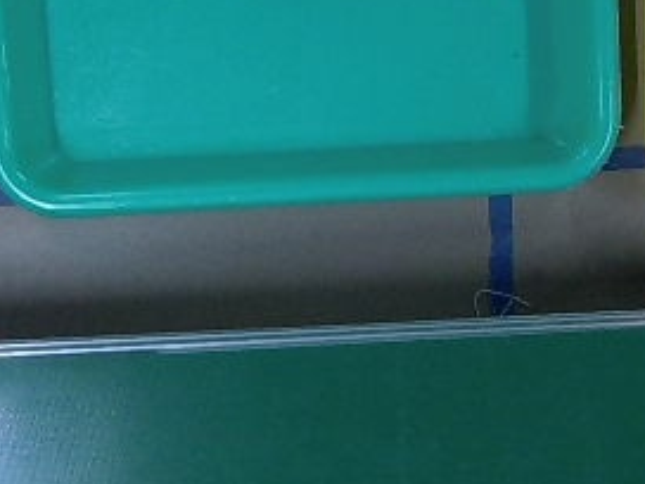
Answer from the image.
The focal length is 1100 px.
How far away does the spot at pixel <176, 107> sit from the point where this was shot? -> 458 mm.
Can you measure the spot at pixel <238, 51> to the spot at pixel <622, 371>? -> 199 mm.
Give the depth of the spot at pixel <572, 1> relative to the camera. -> 437 mm.
